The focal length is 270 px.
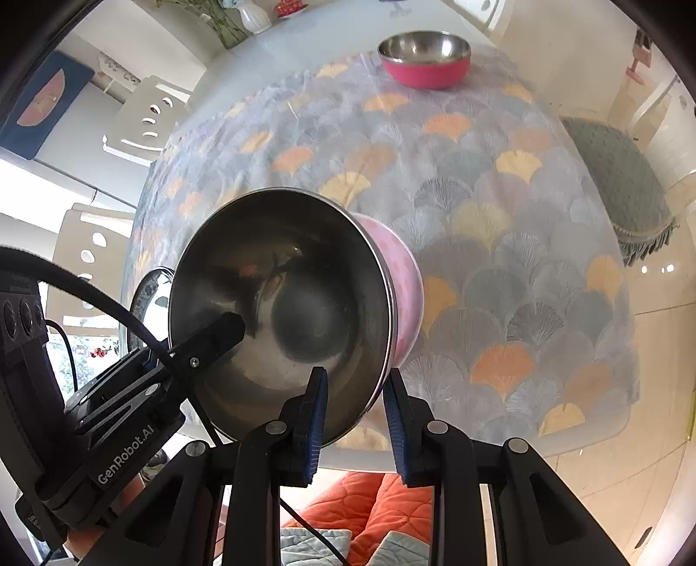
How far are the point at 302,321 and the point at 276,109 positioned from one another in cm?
37.7

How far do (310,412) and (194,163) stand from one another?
1.615ft

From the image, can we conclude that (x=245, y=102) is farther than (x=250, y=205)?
Yes

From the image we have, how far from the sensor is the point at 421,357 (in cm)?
21.8

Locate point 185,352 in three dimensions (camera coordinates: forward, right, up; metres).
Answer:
(0.107, -0.076, -0.020)

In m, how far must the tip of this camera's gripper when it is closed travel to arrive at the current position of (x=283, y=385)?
0.043

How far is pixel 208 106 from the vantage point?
429mm

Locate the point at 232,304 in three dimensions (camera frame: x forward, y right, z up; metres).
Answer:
(0.145, -0.068, 0.003)

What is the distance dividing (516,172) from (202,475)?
31.9 centimetres

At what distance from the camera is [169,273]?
11.84 inches

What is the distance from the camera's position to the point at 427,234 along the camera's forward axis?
9.07 inches

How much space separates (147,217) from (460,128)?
1.801 feet

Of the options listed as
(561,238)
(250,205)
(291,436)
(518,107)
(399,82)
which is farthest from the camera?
(399,82)

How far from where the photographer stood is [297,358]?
15.1 centimetres

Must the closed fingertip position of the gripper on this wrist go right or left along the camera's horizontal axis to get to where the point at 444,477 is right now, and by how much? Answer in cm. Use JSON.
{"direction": "right", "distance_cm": 2.3}

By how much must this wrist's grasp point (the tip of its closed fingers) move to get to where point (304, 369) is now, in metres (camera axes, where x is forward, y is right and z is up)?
(0.021, -0.027, 0.002)

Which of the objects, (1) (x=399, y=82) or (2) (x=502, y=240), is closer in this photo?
(2) (x=502, y=240)

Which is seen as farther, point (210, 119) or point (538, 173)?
point (210, 119)

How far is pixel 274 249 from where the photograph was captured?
14.1 centimetres

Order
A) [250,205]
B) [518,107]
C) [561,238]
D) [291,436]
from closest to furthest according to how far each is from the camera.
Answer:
[291,436] < [250,205] < [561,238] < [518,107]

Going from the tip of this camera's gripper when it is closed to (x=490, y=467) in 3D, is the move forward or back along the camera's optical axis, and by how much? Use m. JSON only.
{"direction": "back", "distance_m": 0.069}

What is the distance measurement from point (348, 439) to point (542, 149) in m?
0.371

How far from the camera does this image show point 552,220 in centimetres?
19.2

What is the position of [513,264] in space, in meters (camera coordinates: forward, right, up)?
(0.202, 0.144, 0.039)

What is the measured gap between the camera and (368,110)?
275 mm

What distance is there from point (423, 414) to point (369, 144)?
11.34 inches

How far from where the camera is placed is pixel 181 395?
0.092 metres
